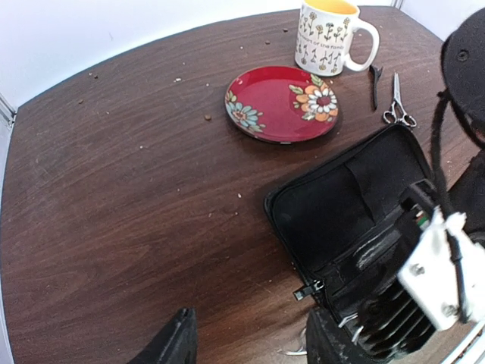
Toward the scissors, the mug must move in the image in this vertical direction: down.
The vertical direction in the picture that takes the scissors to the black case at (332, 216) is down.
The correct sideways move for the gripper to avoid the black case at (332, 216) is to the left.
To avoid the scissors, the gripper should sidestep left.
